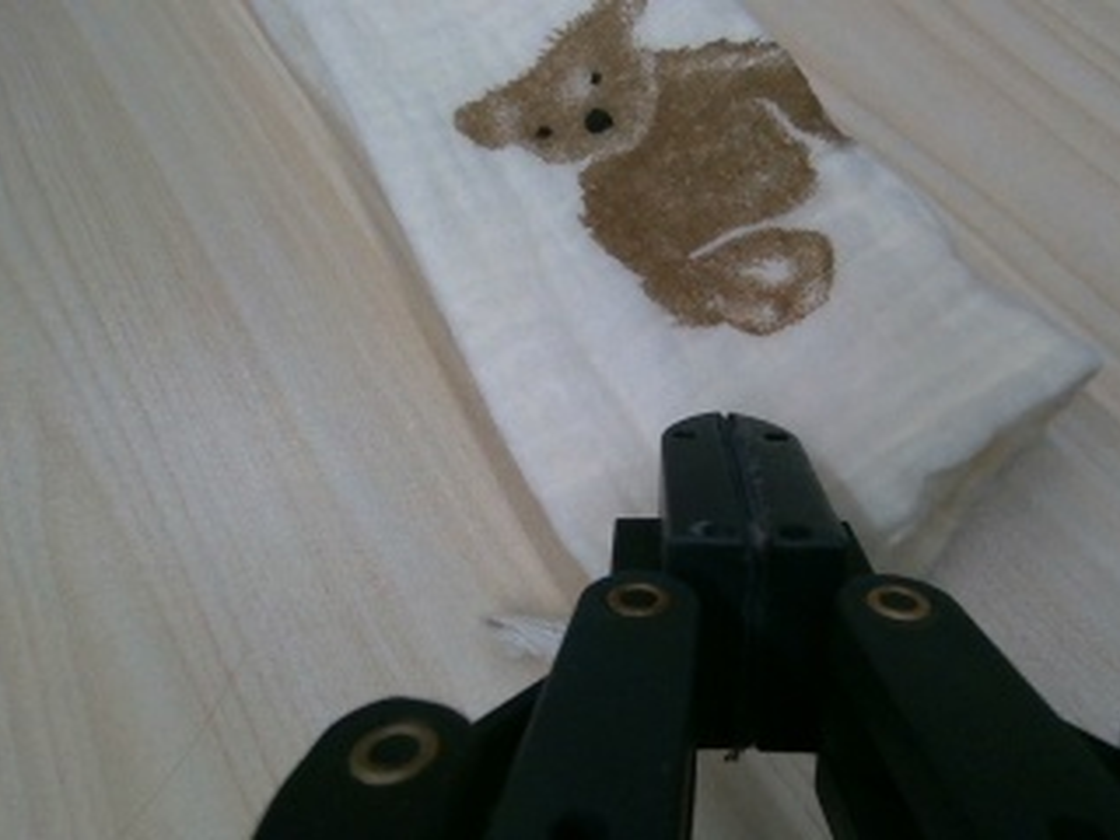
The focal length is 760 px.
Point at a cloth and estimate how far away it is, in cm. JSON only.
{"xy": [687, 264], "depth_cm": 11.8}
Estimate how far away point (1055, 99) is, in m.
0.142
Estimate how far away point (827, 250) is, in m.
0.115
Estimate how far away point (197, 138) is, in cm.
16.0
